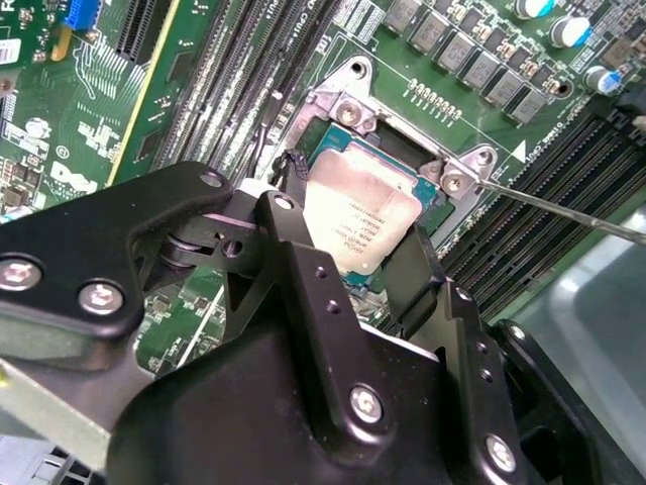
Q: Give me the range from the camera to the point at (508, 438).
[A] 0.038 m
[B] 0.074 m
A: [B]
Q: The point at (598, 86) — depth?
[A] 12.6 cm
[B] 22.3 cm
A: [A]
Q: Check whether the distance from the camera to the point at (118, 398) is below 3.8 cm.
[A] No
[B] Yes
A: [A]
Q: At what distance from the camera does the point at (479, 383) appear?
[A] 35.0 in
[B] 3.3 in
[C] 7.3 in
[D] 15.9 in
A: [B]
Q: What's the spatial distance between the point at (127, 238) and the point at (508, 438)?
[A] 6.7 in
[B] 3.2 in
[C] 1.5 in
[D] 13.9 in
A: [B]
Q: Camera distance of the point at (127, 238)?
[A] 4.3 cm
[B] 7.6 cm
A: [B]
